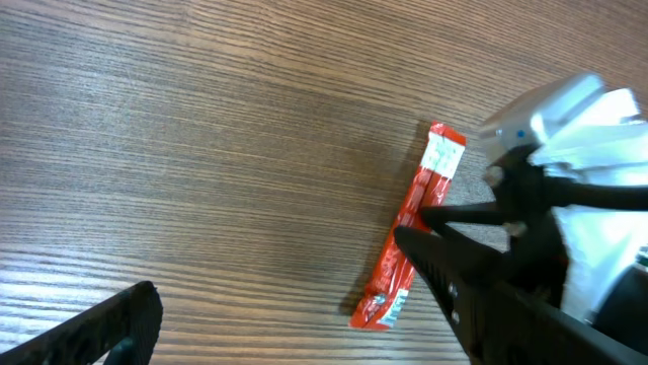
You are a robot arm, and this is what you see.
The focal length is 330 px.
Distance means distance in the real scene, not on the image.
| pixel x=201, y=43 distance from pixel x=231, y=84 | 3 cm. |
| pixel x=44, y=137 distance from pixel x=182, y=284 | 11 cm. |
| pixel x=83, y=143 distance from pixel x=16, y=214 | 5 cm. |
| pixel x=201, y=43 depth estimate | 19 cm. |
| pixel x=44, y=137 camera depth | 18 cm. |
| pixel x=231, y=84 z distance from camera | 19 cm. |
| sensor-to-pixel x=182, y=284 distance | 21 cm. |
